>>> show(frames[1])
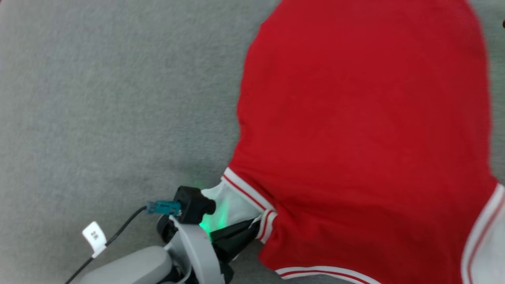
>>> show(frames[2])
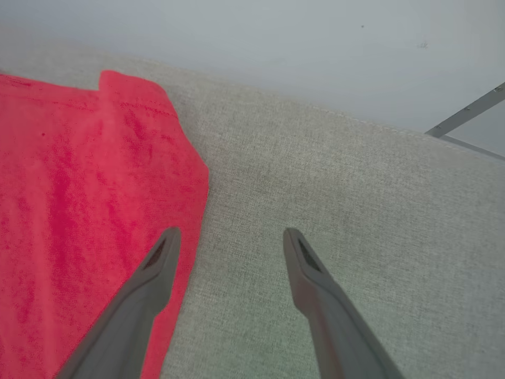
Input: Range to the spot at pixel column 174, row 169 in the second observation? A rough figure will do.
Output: 0.17 m
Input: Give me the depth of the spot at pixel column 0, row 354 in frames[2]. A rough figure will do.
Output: 0.12 m
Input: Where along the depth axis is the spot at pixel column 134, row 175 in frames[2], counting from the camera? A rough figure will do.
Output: 0.16 m
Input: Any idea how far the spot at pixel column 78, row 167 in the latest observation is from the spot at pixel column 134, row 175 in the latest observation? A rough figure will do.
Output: 0.04 m
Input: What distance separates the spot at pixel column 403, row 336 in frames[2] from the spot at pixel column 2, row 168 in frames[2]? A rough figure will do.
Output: 0.28 m
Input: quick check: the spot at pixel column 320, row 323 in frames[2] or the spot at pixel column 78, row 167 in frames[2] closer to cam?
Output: The spot at pixel column 320, row 323 in frames[2]
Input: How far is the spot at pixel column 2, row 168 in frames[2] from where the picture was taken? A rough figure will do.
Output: 0.15 m
